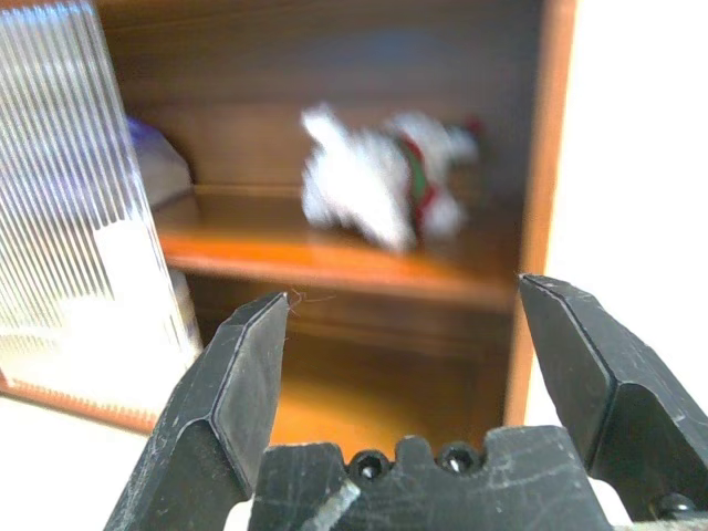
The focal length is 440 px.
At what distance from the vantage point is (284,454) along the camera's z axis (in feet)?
0.213

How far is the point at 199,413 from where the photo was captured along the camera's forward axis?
0.068 meters

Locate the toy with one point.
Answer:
(381, 177)

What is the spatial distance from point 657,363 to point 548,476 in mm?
29

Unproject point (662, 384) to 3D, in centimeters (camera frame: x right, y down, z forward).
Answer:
(4.9, 1.8, 6.6)

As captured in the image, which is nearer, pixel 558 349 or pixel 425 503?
pixel 425 503

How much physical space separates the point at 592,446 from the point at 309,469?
0.159 ft

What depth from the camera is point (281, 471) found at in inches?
2.48

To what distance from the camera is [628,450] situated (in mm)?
69

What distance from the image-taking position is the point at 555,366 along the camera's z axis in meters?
0.089

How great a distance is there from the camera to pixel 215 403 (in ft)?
0.228

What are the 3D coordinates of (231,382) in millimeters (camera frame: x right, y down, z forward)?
(-20, 20, 75)

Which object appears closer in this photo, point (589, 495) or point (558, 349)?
point (589, 495)

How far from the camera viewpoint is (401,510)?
5.7cm

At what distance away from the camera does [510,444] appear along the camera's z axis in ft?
0.211
